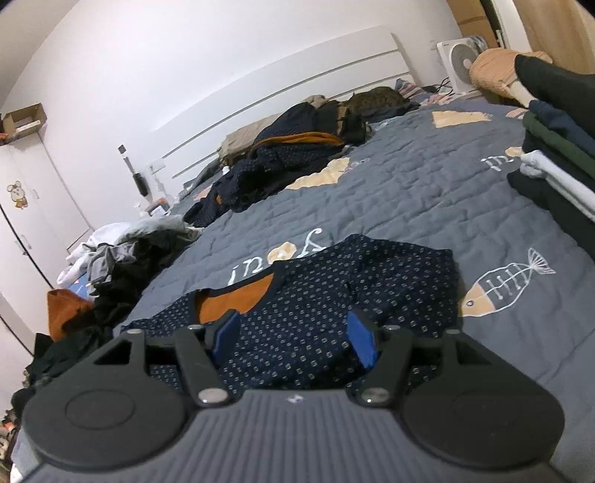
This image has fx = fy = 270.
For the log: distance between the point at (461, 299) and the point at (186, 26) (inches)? 81 in
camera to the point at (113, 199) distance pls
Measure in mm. 1955 mm
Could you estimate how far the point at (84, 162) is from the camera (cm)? 178 cm
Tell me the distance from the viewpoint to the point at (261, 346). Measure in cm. 31 cm
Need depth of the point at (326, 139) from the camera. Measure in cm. 86 cm
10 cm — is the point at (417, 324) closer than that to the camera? no
